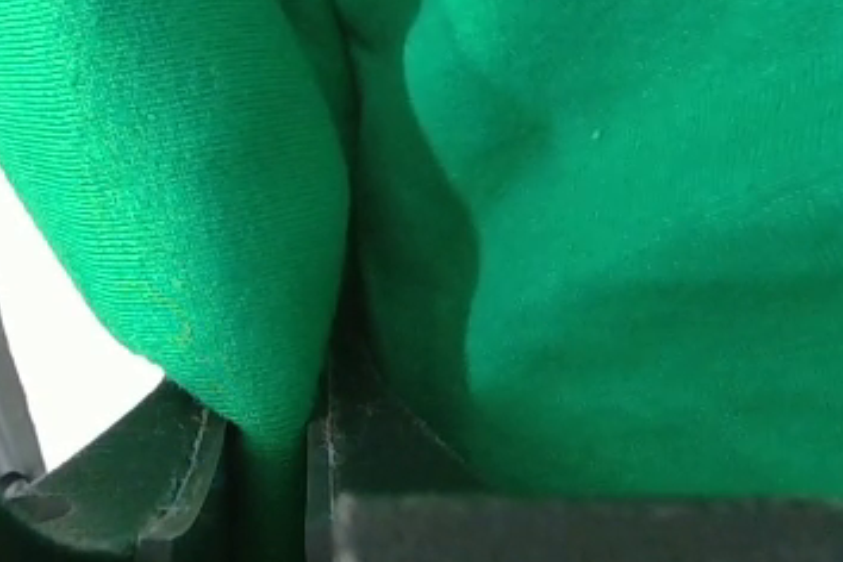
> Looking at this photo, what's the depth of the cloth located at <670, 84> (inches)?
3.6
> Do I correct left or right to get aligned with the cloth located at <670, 84>?
right
